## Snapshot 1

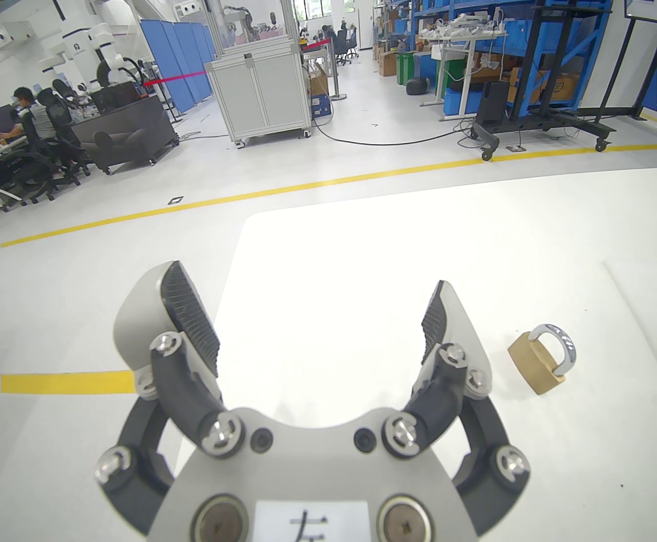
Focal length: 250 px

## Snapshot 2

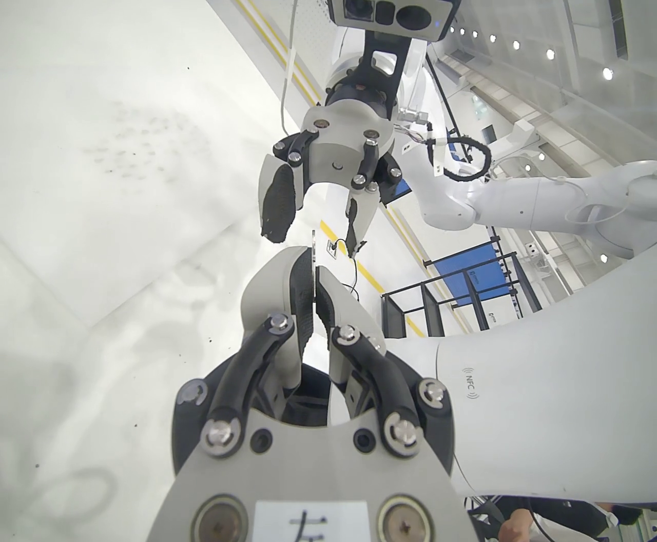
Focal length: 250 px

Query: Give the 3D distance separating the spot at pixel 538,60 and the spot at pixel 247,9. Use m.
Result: 5.146 m
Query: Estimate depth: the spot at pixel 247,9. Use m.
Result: 2.047 m
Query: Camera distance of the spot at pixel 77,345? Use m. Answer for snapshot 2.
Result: 0.155 m
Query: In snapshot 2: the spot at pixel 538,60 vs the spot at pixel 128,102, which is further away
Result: The spot at pixel 538,60
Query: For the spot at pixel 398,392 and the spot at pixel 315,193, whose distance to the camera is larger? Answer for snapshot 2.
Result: The spot at pixel 315,193
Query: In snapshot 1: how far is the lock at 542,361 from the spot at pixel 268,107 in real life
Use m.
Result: 2.934 m
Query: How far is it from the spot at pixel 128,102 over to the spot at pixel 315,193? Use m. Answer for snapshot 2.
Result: 0.351 m
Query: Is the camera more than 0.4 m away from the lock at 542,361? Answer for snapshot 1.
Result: No
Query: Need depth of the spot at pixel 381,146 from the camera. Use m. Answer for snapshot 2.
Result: 0.177 m
